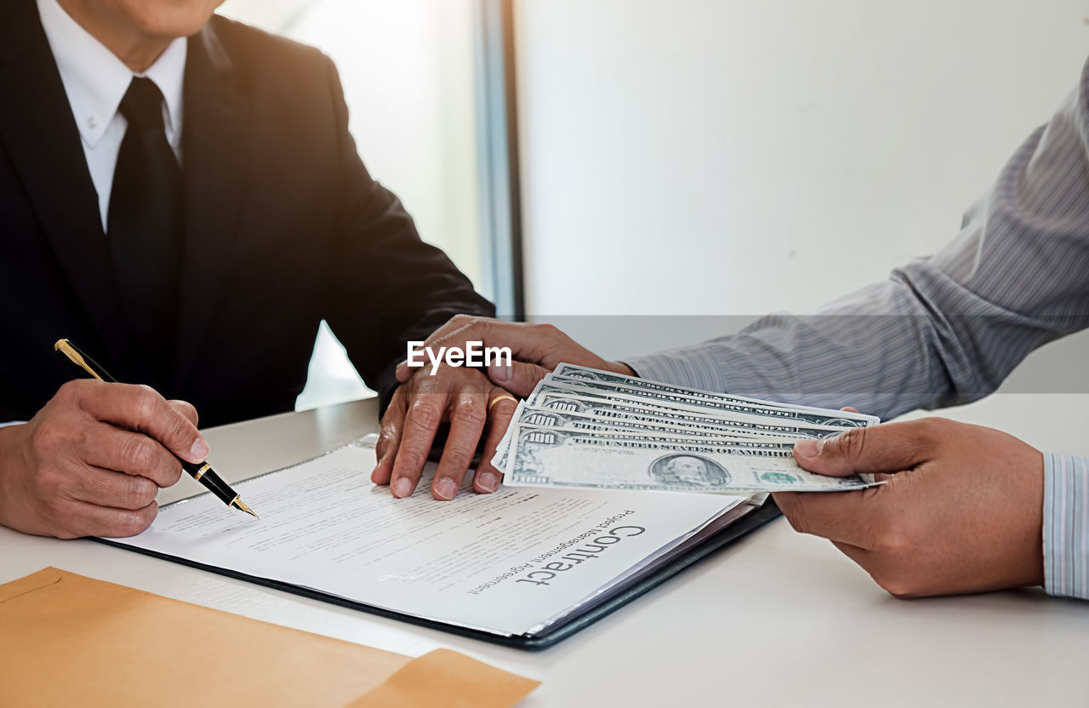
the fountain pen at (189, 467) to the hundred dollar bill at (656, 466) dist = 22.8 cm
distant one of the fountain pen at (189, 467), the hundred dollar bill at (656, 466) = the fountain pen
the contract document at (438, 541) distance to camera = 51.3 cm
